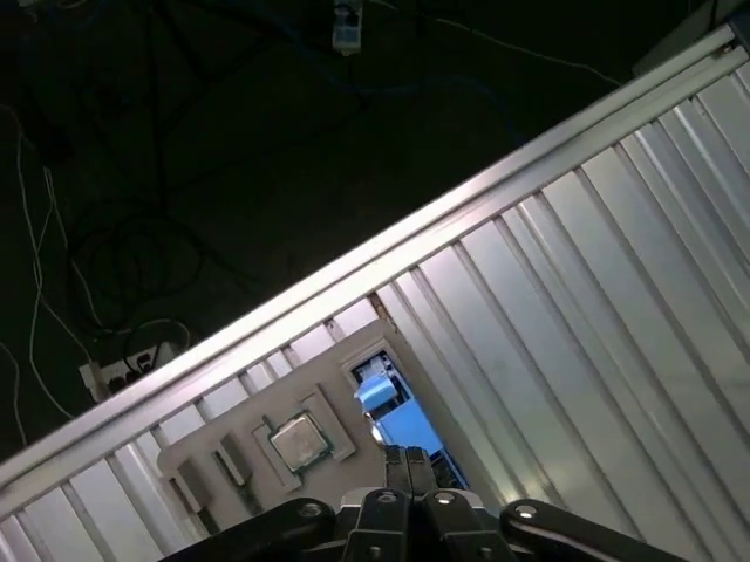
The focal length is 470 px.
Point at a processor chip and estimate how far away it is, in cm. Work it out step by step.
Location: (300, 444)
Edge pixels: (286, 424), (313, 461)
Size in pixels = √((313 − 286)² + (461 − 424)²) = 46 px
Physical size ≈ 3.4 cm
Distance from the camera = focal length × physical size / size in pixels = 470 × 3.4 / 46 = 34.7 cm
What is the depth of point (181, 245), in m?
1.164
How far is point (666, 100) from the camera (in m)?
0.384
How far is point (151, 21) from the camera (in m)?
1.075
